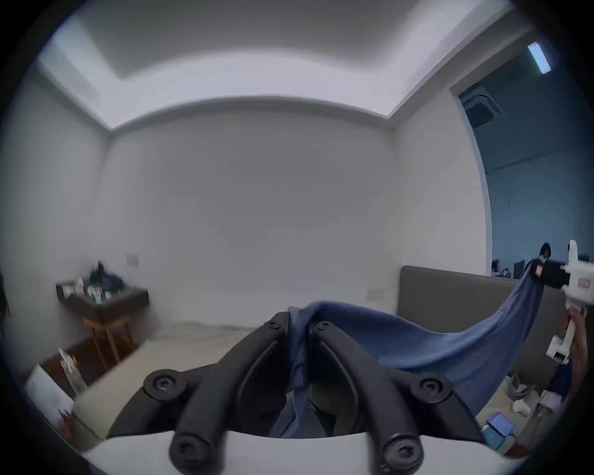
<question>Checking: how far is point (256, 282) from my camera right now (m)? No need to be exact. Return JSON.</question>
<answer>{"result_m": 1.3}</answer>
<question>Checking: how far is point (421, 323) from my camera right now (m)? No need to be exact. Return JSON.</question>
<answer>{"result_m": 1.0}</answer>
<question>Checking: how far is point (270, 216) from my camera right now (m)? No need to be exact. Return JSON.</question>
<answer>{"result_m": 1.3}</answer>
